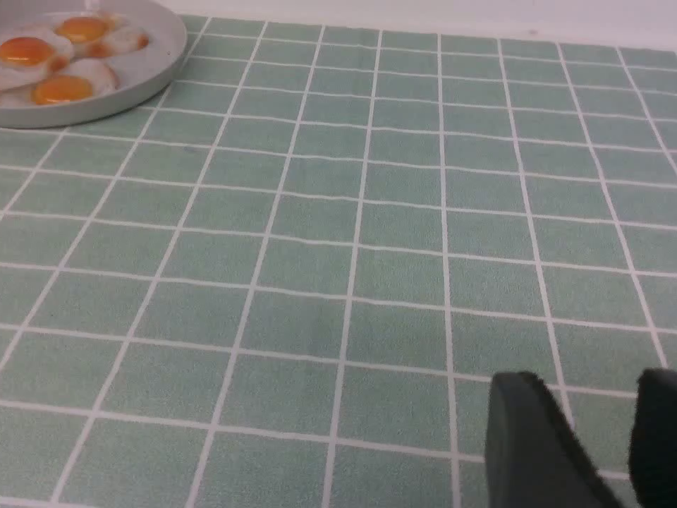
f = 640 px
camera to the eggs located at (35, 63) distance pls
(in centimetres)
45.2
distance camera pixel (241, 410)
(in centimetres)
26.7
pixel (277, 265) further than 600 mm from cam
Nope
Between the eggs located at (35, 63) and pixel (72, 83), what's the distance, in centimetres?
3.8
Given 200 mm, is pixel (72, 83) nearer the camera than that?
Nope
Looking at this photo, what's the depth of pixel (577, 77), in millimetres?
501
